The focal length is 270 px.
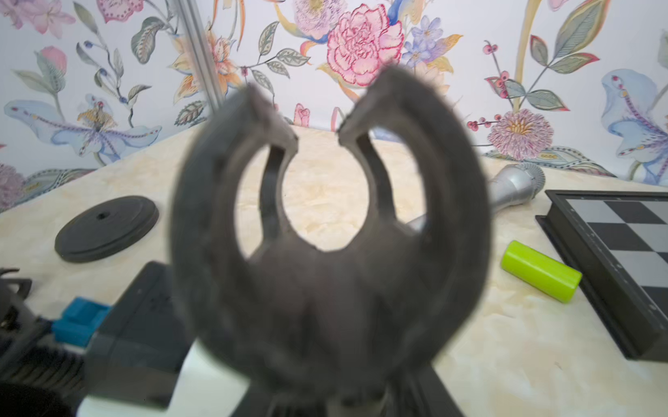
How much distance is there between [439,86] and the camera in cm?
46.0

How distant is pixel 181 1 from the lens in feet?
2.002

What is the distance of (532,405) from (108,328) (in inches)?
9.99

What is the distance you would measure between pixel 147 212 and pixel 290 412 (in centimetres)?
40.0

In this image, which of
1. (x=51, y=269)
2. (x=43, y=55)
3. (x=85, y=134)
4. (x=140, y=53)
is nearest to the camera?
(x=51, y=269)

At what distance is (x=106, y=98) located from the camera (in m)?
0.563

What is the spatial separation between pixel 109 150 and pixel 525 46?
0.799 m

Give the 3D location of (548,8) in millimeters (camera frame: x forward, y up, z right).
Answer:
(340, 255, 294)

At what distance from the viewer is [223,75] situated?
0.702m

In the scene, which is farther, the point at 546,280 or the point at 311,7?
the point at 311,7

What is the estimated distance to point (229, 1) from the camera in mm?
576

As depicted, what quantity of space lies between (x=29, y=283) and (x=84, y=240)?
5.8 cm

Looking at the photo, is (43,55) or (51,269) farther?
(43,55)

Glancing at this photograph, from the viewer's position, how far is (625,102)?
358mm

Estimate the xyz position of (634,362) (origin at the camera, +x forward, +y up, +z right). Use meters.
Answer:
(0.210, -0.110, 0.231)

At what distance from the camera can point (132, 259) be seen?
0.346 m

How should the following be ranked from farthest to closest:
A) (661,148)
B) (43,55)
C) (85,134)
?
1. (85,134)
2. (43,55)
3. (661,148)

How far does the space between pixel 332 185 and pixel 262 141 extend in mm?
372

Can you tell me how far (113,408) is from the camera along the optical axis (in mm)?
89

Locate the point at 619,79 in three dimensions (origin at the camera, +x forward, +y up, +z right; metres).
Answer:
(0.347, 0.166, 0.396)

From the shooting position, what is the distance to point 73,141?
0.540 m

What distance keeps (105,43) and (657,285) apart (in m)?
0.863

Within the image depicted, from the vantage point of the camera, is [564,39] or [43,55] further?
[43,55]
